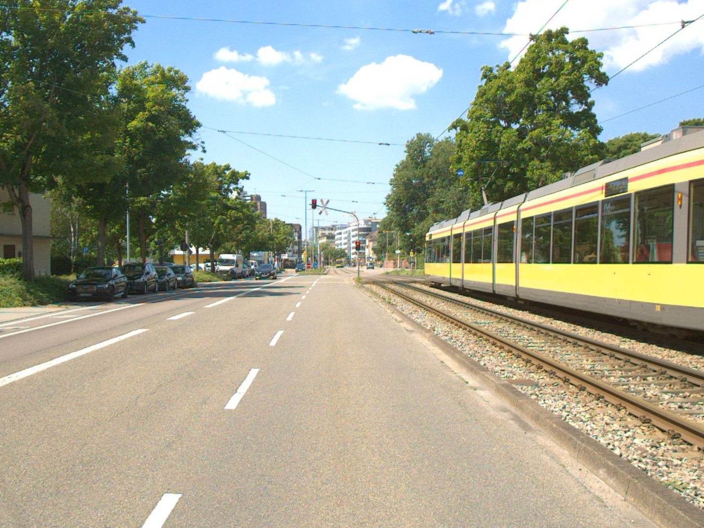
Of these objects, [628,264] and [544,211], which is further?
[544,211]

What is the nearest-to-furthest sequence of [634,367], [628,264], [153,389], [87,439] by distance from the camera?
[87,439], [153,389], [634,367], [628,264]

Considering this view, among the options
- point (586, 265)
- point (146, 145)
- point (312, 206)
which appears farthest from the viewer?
point (312, 206)

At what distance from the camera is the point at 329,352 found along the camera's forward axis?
13.0m

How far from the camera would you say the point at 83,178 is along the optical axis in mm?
34954

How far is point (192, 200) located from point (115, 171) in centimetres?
2089

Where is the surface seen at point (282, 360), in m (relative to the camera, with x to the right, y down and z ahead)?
(-1.08, 1.42, 12.12)

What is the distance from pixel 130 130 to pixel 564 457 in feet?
130

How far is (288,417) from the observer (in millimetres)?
7696

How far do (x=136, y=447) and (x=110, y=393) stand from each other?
2661 millimetres

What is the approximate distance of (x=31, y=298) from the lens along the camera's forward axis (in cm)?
3053

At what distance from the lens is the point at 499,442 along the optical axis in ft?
21.6

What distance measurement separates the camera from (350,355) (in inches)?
501

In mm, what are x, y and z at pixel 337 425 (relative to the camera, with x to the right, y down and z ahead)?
(-130, 1423, 7249)

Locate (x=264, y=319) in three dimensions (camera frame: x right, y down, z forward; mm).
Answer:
(-2244, 1366, 20033)

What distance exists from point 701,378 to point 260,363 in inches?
237

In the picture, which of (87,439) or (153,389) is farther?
(153,389)

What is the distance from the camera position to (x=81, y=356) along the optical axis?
12.4 m

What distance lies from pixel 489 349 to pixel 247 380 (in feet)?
16.6

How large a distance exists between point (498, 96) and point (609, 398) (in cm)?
4640

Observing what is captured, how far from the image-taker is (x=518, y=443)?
6.65m

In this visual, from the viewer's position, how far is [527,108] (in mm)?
52878

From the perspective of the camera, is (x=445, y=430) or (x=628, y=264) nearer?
(x=445, y=430)
